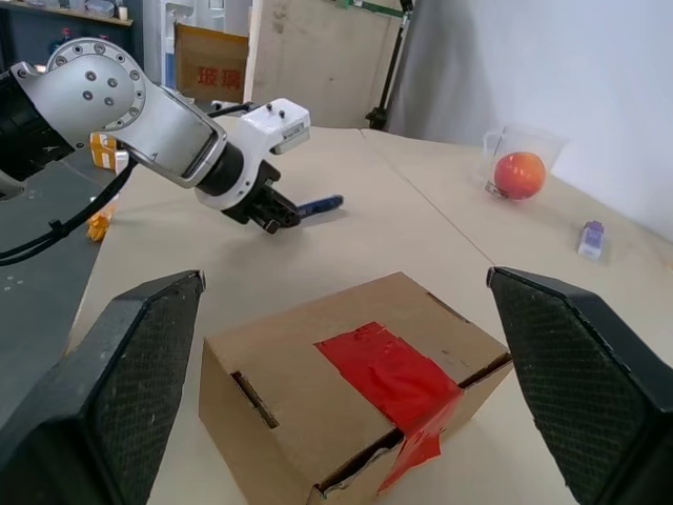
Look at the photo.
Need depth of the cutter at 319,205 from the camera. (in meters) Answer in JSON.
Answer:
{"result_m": 0.486}
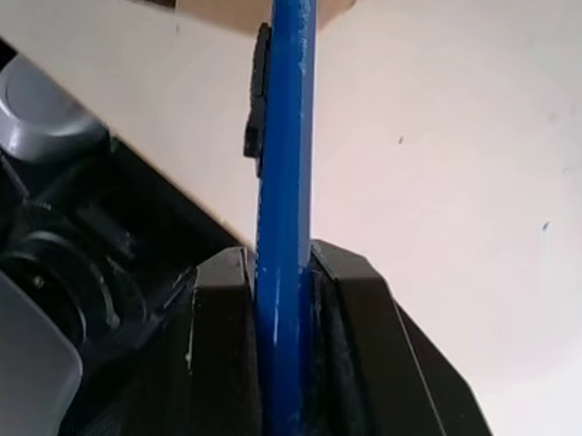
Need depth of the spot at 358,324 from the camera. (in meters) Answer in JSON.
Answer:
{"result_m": 0.068}
